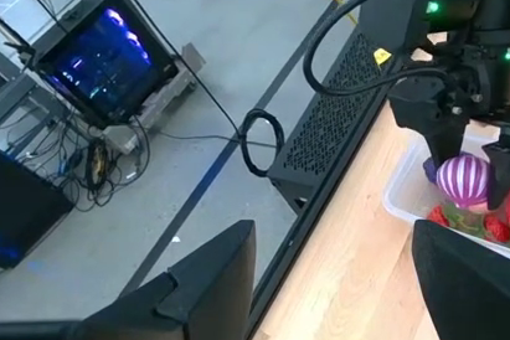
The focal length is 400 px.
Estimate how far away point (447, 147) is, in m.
0.38
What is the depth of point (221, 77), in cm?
244.6
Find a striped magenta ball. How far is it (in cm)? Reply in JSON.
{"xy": [462, 175], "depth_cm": 36.9}
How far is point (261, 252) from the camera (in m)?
1.57
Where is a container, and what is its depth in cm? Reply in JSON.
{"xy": [412, 196], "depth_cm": 47.4}
